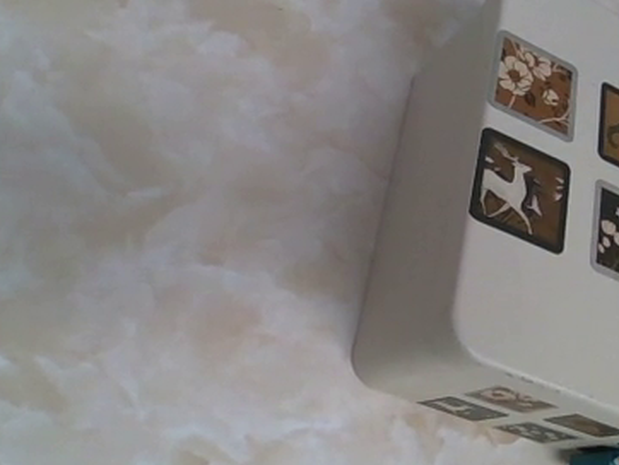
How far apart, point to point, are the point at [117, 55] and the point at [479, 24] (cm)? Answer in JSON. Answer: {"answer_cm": 15.8}
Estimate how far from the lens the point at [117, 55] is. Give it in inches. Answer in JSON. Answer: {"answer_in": 11.6}
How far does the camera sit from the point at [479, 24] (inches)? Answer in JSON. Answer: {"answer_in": 11.2}
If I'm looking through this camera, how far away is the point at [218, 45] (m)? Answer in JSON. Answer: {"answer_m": 0.317}
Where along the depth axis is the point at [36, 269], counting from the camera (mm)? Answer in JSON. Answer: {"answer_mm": 254}
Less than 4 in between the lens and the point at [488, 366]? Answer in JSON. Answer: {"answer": false}
